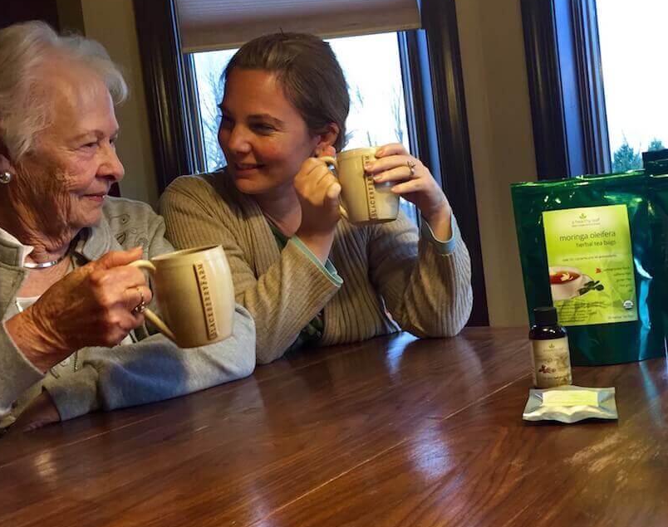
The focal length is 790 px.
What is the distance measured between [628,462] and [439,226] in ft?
2.90

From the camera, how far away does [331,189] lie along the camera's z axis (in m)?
1.33

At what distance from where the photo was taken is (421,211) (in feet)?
4.81

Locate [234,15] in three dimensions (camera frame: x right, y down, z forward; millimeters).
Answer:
(-315, -788, 2511)

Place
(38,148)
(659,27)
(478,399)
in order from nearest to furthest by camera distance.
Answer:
(478,399) → (38,148) → (659,27)

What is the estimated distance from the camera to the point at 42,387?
121 cm

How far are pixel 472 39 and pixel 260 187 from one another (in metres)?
1.06

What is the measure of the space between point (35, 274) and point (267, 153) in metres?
0.51

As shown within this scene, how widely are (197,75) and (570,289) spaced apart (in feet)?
6.30

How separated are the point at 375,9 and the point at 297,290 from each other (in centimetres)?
135

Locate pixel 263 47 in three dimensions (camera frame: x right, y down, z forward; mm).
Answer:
(-147, -453, 1659)

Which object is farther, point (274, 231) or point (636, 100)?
point (636, 100)

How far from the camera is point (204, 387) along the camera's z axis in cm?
124

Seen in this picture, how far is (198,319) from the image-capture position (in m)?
0.99

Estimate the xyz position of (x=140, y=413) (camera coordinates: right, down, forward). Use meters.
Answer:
(-0.27, 0.21, 1.12)

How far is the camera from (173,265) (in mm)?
969

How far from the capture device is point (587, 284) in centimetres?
98

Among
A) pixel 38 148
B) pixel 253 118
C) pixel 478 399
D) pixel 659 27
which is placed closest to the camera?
pixel 478 399

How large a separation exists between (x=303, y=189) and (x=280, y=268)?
0.15 metres

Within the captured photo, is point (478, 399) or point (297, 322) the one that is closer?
point (478, 399)

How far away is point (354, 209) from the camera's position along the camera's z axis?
1280 mm

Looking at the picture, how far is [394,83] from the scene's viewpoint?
2548 millimetres
